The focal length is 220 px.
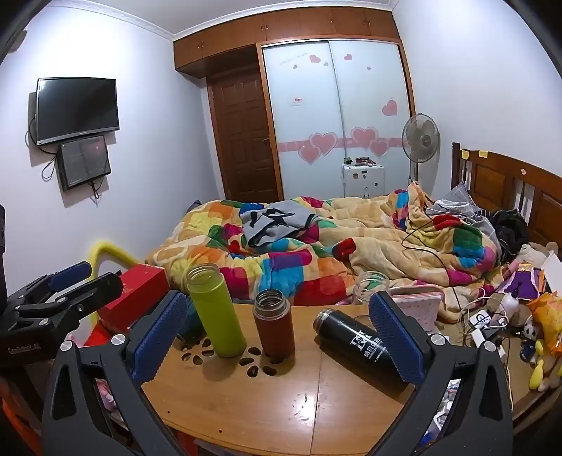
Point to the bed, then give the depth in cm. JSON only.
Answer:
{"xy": [351, 245], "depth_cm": 74.0}

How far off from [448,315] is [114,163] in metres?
2.097

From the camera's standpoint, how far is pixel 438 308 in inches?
18.30

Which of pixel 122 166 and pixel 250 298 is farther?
pixel 122 166

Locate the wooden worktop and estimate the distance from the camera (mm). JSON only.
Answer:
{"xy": [281, 403], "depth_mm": 262}

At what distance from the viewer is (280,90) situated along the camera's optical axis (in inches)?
75.33

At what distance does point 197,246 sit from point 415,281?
81.6 cm

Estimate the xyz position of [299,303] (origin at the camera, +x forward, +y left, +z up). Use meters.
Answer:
(0.649, -0.071, -0.220)

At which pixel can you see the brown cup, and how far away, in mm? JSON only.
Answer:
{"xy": [274, 324], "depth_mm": 312}

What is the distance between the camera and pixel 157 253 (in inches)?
31.64

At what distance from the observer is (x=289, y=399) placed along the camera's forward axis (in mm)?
269

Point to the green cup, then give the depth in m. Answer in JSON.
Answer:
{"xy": [215, 310], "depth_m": 0.316}

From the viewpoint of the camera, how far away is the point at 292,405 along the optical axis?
257 mm

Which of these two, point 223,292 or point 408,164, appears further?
point 408,164

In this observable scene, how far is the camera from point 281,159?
2.249m

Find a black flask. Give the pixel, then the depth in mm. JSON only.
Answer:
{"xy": [354, 342], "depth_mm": 299}

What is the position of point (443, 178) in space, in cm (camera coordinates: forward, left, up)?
(144.7, -147.7, 47.8)

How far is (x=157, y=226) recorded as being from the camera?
1789 millimetres

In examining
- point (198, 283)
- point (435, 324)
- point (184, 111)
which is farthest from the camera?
point (184, 111)

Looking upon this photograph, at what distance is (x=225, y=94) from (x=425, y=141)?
2.530 m

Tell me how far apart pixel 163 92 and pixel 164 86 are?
0.334 feet

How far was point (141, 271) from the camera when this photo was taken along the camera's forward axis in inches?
27.38
